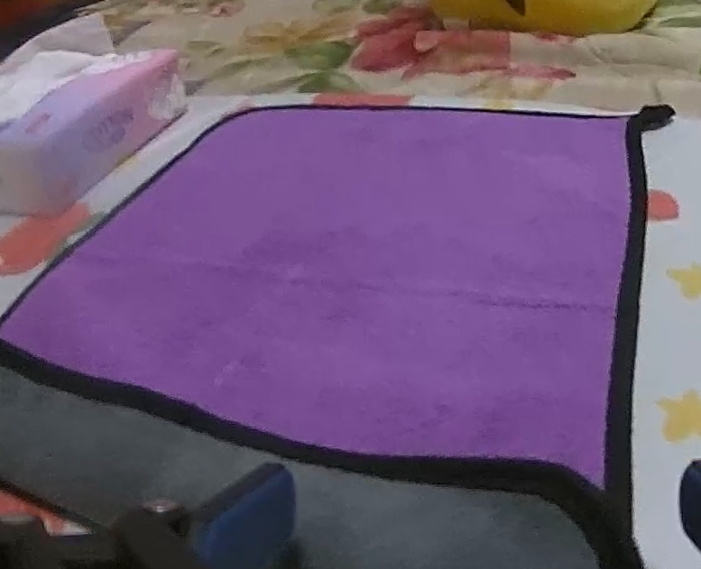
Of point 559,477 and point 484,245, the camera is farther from point 484,245.
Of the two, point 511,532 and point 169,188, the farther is point 169,188.
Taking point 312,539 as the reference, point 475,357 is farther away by 66 millimeters.
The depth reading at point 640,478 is 191 millimeters.
